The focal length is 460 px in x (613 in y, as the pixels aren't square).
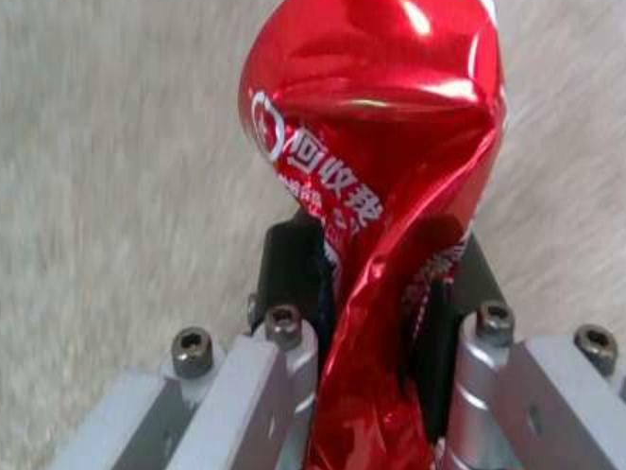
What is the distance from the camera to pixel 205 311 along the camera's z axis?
0.500 ft

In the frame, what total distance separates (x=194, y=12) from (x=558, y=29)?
13.3 cm

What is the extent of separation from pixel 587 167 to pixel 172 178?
0.471 feet

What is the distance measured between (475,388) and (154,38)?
0.465 ft

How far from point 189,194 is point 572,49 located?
0.465 feet

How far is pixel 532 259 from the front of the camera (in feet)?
0.499

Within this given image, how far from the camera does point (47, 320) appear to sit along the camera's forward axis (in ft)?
0.506

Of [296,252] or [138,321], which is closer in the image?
[296,252]

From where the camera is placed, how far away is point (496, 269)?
0.499ft

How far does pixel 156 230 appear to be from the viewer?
15.7 centimetres

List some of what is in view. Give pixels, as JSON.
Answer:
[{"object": "crushed red can", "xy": [375, 117]}]

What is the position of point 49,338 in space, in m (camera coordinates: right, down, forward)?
(-0.087, 0.026, 0.153)

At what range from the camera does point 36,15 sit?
17.1 centimetres

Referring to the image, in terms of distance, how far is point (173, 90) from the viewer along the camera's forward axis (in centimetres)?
16.4

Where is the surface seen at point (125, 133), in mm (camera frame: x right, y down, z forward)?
(-66, -27, 163)

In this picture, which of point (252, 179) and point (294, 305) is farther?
point (252, 179)

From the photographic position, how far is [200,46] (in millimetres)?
167
